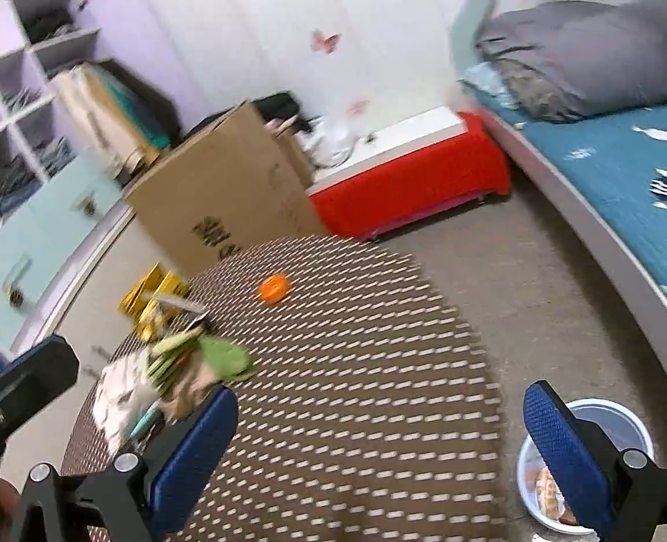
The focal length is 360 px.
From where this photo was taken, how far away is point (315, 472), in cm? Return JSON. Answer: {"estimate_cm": 19.5}
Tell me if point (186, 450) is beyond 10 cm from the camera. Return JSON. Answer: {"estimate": false}
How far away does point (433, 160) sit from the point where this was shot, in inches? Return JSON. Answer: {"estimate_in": 50.4}
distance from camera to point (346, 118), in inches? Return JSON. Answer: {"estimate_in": 60.2}
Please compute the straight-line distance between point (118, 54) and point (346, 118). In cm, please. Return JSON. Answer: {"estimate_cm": 117.5}
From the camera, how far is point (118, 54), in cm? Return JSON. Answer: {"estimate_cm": 120.6}
